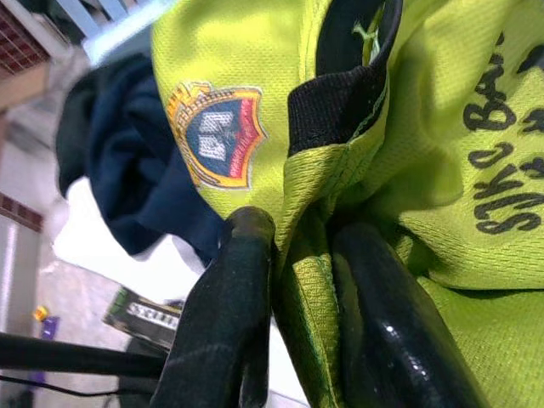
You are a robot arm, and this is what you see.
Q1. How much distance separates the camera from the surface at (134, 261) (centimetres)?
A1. Approximately 22.9 cm

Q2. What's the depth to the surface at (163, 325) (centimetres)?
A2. Approximately 65.6 cm

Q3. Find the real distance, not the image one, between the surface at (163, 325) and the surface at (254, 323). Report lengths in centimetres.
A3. Approximately 66.9 cm

